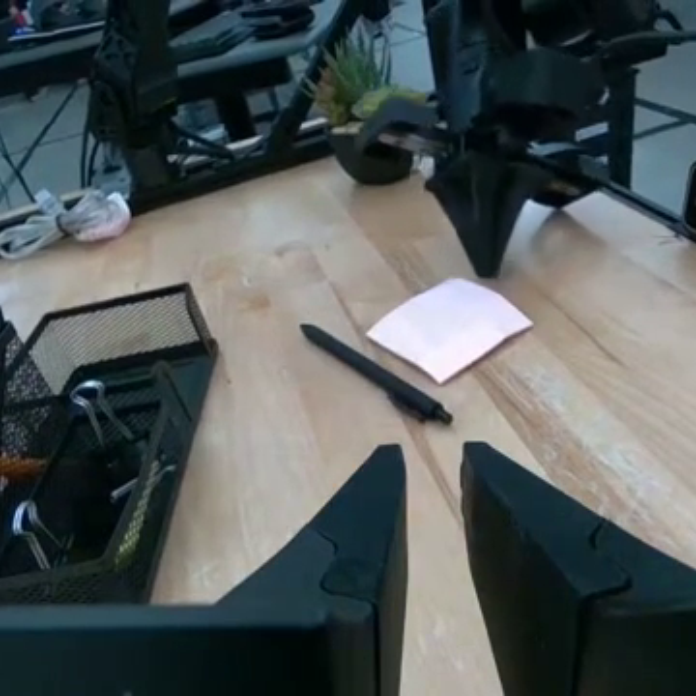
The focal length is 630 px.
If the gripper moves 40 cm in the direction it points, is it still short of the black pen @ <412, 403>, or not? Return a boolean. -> False
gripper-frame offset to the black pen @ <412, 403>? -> Right: 1.3 cm, down: 8.4 cm, forward: 20.9 cm
